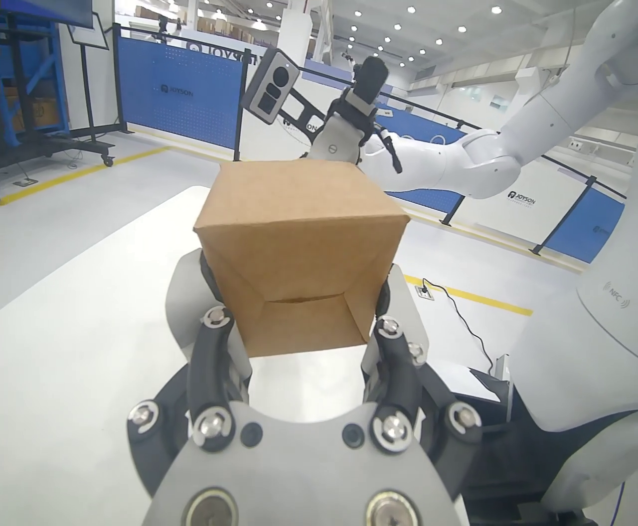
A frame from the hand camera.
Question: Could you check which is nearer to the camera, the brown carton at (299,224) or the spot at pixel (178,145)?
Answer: The brown carton at (299,224)

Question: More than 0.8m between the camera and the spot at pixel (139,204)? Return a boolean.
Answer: True

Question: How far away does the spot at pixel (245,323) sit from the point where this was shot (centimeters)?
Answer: 11.4cm

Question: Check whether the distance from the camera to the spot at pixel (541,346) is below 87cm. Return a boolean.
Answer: True

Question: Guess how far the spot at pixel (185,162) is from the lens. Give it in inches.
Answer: 101.9in

